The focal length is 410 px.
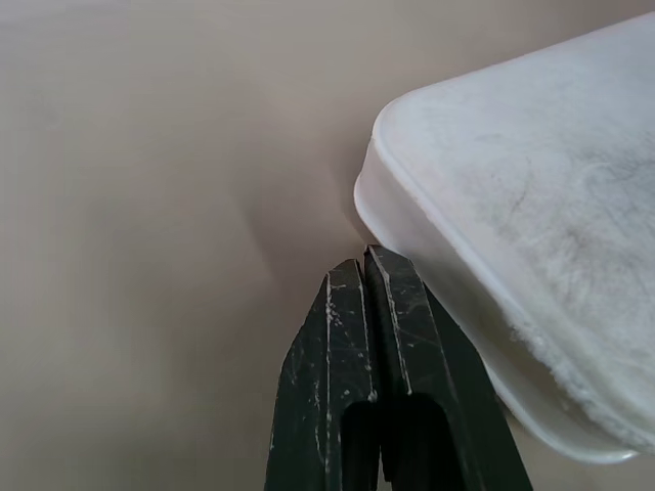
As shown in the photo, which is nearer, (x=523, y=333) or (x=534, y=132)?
(x=523, y=333)

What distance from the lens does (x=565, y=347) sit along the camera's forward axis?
2.64 inches

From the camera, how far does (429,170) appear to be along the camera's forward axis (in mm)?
88

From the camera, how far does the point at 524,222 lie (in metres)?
0.08

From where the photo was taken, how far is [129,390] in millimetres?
83

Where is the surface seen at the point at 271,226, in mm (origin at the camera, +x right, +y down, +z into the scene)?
(-15, -6, 111)

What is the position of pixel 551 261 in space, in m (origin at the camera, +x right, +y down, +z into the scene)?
(0.042, 0.003, 0.075)

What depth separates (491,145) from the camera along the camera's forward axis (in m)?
0.09

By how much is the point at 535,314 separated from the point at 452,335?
0.70 inches

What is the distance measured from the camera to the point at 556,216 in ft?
0.27

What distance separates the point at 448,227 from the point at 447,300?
0.02 metres

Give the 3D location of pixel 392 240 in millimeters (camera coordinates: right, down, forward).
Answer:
(16, -2, 103)

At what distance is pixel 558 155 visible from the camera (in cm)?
9.3

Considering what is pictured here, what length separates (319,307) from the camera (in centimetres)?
7.1

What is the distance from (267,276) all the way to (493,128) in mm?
67

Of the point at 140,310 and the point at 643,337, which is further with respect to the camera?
the point at 140,310

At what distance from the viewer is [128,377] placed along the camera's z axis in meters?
0.09

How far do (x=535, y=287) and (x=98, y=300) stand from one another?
3.74 inches

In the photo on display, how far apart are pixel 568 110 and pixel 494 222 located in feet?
0.16

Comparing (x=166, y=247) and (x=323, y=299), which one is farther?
(x=166, y=247)

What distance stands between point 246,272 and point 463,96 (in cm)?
7.2
